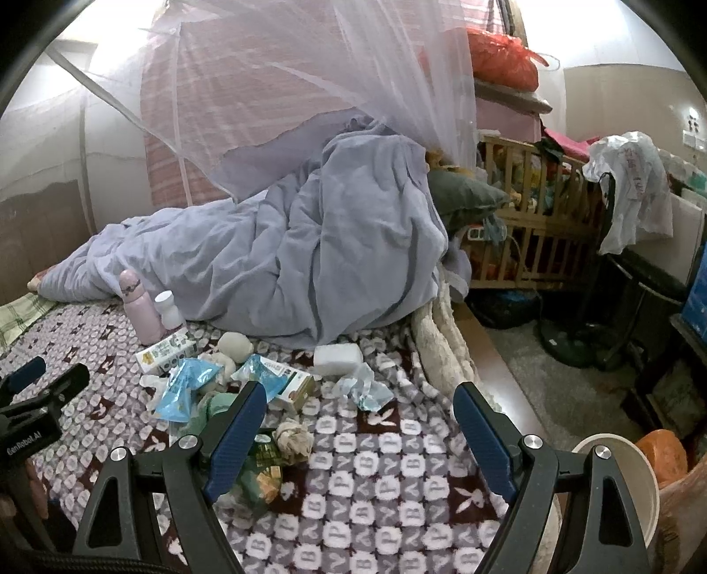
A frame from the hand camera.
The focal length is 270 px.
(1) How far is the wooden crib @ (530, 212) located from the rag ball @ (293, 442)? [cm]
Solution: Approximately 111.7 cm.
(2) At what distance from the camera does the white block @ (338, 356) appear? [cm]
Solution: About 34.4 cm.
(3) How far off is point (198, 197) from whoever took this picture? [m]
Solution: 1.289 m, roughly.
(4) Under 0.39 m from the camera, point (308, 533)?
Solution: Yep.
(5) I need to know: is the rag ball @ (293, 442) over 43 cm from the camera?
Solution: Nope.
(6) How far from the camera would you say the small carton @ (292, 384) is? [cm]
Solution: It's 33.2 cm away.
